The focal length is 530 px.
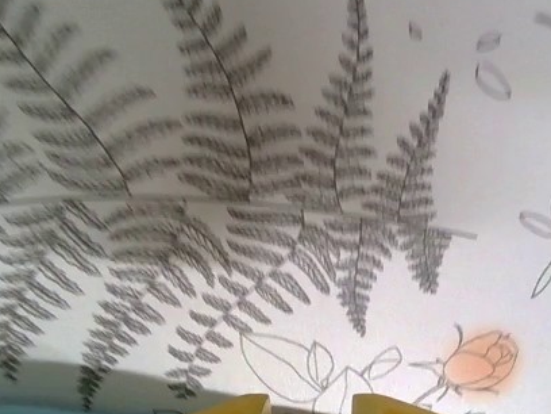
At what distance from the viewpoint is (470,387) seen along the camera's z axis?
13.0 centimetres

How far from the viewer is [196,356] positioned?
4.84 inches

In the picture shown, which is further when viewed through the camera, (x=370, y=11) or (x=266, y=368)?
(x=266, y=368)

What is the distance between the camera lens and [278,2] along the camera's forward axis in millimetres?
103

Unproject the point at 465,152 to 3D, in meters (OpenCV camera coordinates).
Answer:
(0.042, -0.012, 0.114)

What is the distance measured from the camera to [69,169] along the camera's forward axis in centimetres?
11.0

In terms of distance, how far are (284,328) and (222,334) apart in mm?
14

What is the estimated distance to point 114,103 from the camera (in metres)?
0.107

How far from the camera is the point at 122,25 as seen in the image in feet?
0.337

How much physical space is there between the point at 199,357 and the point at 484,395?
73 millimetres

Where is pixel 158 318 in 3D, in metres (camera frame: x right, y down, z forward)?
(-0.026, 0.025, 0.120)

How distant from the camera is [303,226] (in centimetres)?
11.6

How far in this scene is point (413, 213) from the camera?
0.382 feet

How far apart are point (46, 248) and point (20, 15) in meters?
0.046

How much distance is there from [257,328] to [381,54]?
6.6 cm

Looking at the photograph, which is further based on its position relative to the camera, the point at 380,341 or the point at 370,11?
the point at 380,341

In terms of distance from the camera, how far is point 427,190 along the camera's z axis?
0.115 metres

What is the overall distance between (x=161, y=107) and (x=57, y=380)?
0.068 meters

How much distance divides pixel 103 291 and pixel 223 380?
3.5 centimetres

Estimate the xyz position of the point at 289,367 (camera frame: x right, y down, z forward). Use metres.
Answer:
(0.004, 0.038, 0.125)
